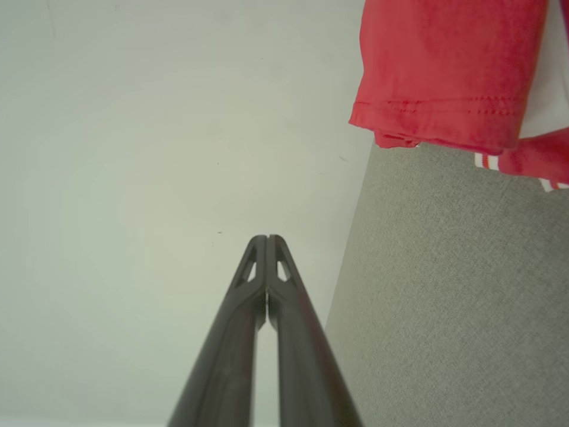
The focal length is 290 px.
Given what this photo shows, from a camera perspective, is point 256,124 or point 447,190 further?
point 256,124

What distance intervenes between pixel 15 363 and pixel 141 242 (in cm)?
48.4

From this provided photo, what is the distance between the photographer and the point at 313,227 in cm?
60.5

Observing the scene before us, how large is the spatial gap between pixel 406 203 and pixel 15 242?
69.9cm

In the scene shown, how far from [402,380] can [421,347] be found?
0.054 metres

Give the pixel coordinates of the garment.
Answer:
(462, 76)

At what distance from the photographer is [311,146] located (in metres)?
0.525

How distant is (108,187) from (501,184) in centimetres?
56.8

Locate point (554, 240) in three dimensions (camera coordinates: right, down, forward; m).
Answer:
(0.135, 0.014, 0.145)

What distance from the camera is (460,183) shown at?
220mm

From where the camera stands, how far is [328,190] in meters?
0.568

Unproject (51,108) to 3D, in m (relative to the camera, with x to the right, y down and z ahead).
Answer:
(-0.377, -0.171, 0.452)

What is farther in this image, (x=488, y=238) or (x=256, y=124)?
(x=256, y=124)

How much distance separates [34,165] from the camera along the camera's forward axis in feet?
1.599

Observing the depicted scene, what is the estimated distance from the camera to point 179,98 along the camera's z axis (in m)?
0.470

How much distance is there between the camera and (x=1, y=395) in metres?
0.694

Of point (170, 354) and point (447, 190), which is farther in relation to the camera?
point (170, 354)

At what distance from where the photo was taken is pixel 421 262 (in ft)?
0.871
